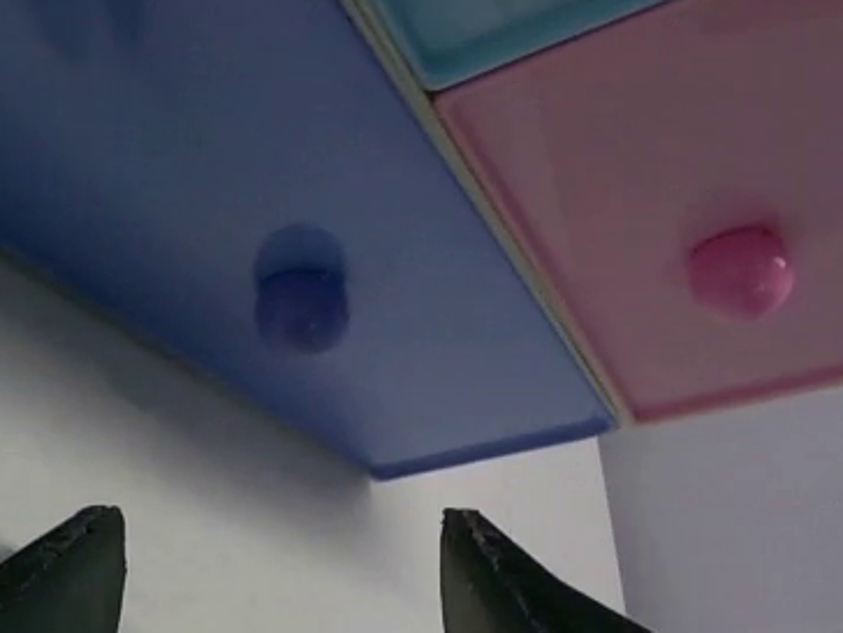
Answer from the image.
Q1. Which side would I find the small pink knob on relative to my fingers, left or right?
A1. Right.

Q2. If I wanted my jaws lined up with the drawer near [735, 177], how far would I slide sideways?
A2. 8.0 cm to the right.

Q3. Quick check: fingertips to the drawer near [735, 177], along the approach axis, how far?
A3. 5.3 cm.

Q4. if the hand moves 7.4 cm straight ahead, does it still fall short of the small pink knob
A4. No.

